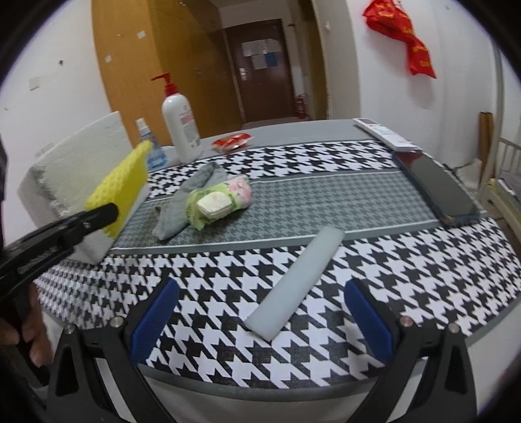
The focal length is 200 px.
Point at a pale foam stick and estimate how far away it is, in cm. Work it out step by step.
Pixel: (286, 295)
Opposite edges: (286, 272), (309, 291)
Apparent span = √((309 − 286)² + (291 − 272)²) = 30 px
Actual span ≈ 2.1 cm
Distance = focal length × actual span ÷ apparent span = 200 × 2.1 ÷ 30 = 14.0 cm
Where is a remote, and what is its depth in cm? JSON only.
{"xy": [395, 141], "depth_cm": 27.3}
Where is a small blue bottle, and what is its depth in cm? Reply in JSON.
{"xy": [158, 159], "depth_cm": 41.0}
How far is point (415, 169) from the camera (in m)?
0.212
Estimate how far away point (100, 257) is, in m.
0.198
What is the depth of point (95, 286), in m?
0.172
